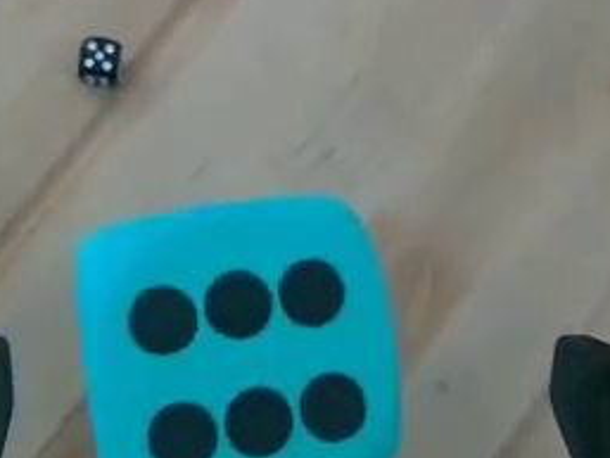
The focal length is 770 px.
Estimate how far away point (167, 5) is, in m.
0.278
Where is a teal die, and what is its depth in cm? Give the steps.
Pixel: (236, 304)
Opposite edges: (87, 383), (394, 336)
Size in pixels = √((394 - 87)² + (383 - 336)²) = 311 px
Physical size ≈ 7.7 cm
Depth = focal length × physical size / size in pixels = 770 × 7.7 / 311 = 19.1 cm
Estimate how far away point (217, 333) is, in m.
0.190
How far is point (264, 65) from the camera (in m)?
0.280
